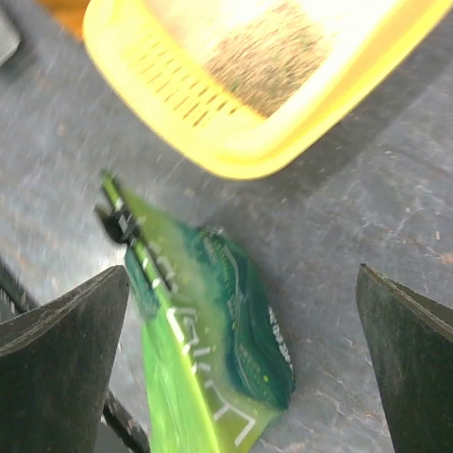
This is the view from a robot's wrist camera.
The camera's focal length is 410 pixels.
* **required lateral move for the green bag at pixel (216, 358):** left
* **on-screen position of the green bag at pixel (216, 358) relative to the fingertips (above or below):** below
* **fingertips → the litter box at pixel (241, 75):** 0.38 m
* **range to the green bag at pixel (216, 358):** 0.27 m
